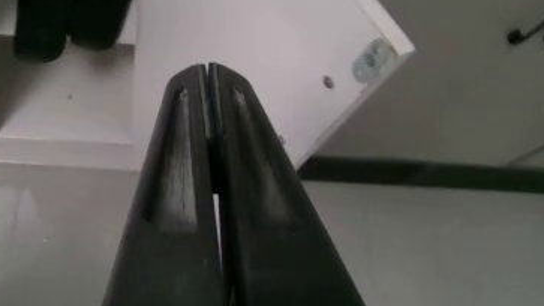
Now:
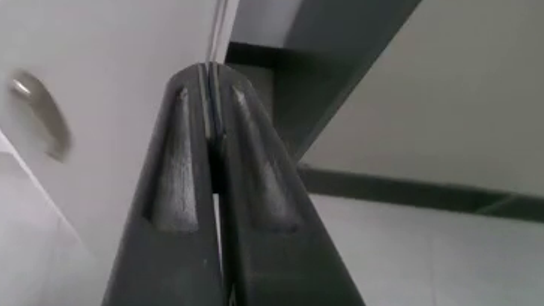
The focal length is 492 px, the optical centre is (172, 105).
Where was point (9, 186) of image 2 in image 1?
out of view
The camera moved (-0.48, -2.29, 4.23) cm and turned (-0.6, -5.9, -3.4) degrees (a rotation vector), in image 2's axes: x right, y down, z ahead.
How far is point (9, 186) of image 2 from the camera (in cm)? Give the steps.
In image 1: out of view, so can't triangulate
Depth by eye ~ 103.8 cm
